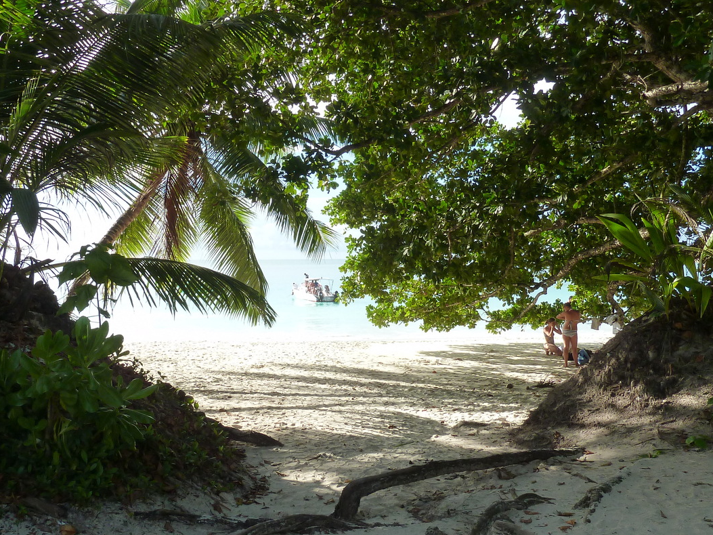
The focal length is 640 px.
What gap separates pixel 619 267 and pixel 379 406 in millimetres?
3658

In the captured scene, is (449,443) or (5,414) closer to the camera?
(5,414)

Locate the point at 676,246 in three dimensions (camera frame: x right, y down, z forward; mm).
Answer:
(2588, -165, 5450)

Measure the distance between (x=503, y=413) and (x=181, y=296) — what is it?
13.7ft

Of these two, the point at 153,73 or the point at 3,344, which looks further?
the point at 153,73

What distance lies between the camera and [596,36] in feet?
23.6

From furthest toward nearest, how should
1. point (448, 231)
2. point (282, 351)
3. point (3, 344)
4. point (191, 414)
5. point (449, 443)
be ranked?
1. point (282, 351)
2. point (448, 231)
3. point (449, 443)
4. point (191, 414)
5. point (3, 344)

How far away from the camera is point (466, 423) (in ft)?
23.4

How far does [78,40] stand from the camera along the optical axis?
5.16 m

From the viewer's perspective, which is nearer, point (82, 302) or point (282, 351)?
point (82, 302)

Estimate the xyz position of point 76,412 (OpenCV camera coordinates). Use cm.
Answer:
(-160, 83, 349)

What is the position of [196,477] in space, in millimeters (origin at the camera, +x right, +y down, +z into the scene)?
(-1111, 1453, 4281)

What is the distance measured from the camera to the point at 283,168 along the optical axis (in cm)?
651

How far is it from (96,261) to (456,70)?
4.29m

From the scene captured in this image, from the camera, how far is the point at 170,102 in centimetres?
576

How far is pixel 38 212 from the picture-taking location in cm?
378

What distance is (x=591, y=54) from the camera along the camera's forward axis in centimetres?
616

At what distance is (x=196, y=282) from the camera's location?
6035 mm

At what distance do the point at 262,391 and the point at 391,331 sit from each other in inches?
754

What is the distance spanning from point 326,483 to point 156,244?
620cm

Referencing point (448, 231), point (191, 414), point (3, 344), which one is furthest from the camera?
point (448, 231)

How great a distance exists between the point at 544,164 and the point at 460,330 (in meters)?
20.7

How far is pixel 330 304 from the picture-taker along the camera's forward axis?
51306mm
